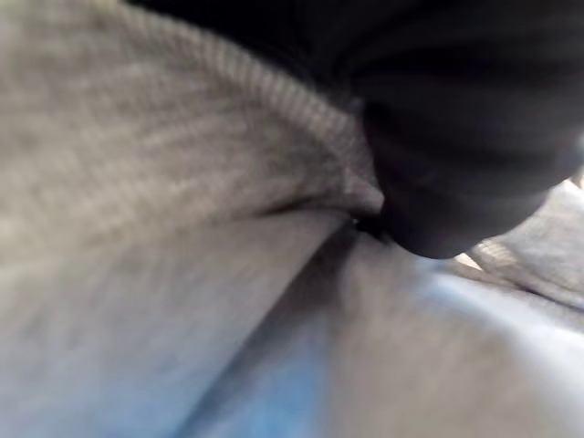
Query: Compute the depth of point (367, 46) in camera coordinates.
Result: 6.6 centimeters
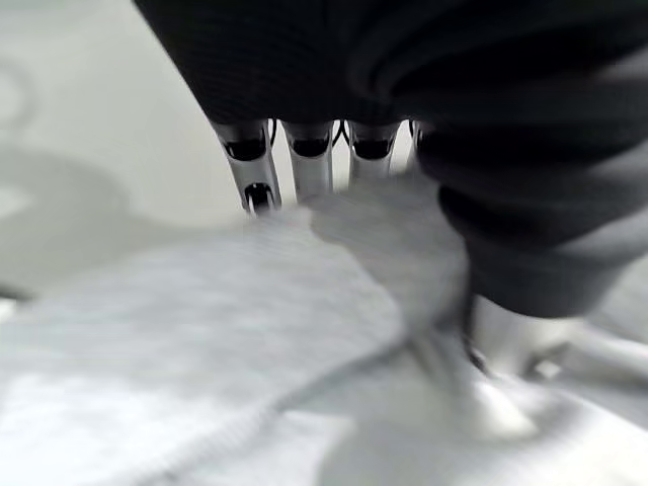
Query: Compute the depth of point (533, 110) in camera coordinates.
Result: 6.4 centimeters
